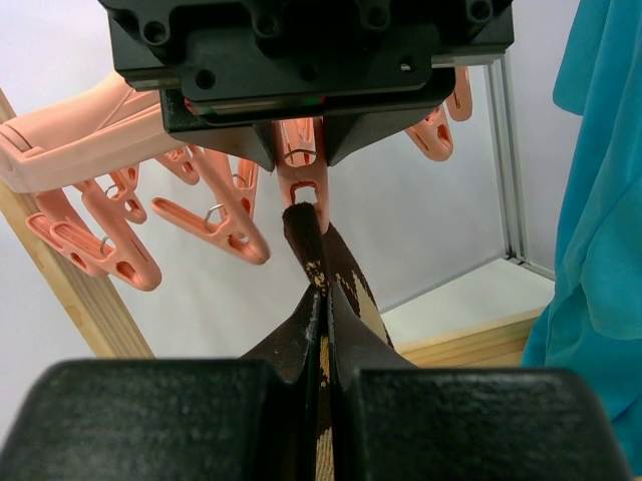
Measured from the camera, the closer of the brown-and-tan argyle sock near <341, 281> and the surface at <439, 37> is the surface at <439, 37>.
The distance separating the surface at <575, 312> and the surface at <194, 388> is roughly 356 mm.
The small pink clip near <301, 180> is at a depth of 157 mm.
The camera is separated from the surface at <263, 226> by 601 mm.
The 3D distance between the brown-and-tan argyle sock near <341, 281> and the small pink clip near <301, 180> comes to 44 mm.
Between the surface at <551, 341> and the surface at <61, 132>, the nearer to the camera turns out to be the surface at <61, 132>.
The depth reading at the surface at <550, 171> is 633 mm.
